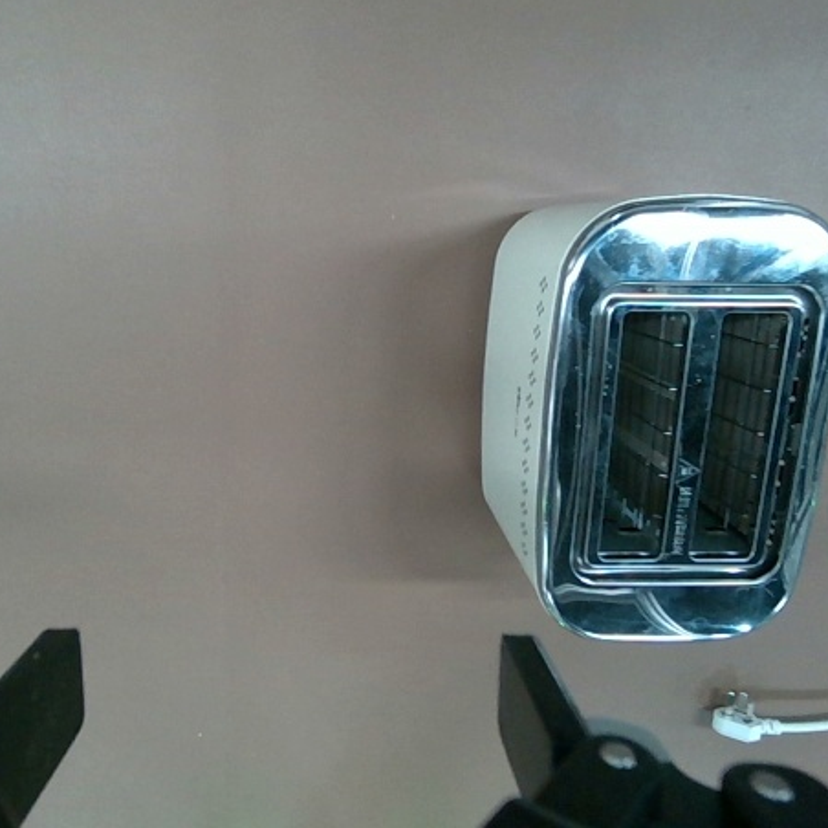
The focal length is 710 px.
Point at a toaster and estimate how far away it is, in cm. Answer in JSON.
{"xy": [662, 337], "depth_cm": 38.2}
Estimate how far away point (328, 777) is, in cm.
63.0
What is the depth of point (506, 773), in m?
0.64
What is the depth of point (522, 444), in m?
0.42
